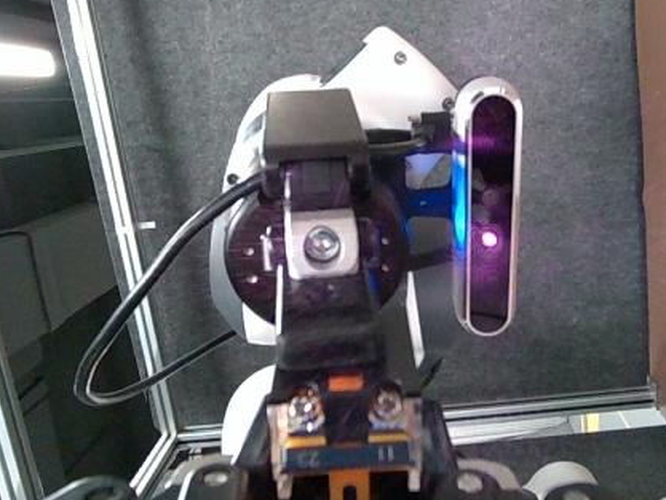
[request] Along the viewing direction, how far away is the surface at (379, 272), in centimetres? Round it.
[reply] Around 24 cm
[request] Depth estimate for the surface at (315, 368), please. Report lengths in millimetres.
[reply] Around 139 mm
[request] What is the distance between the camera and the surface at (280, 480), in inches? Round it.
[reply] Around 5 in
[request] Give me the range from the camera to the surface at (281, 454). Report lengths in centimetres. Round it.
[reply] Around 13 cm
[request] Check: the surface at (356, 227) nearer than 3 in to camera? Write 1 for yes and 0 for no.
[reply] 0
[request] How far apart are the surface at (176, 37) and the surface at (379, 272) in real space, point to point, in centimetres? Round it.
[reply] Around 133 cm
